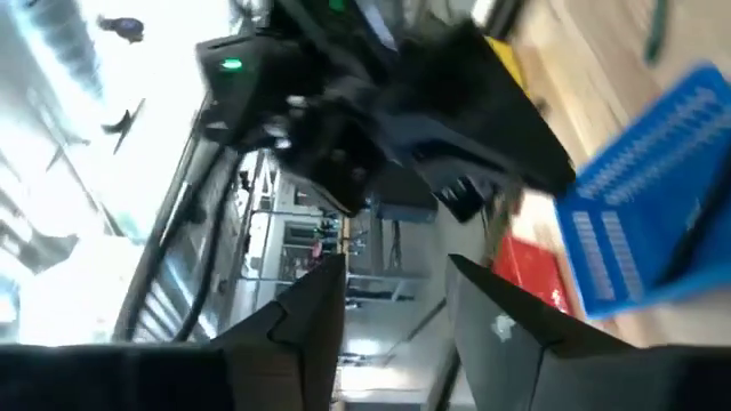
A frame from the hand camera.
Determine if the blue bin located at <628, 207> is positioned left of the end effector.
No

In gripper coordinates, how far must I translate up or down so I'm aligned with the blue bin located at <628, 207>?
It's 5.0 centimeters down.

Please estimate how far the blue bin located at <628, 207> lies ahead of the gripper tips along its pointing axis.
Something like 19.9 centimeters.

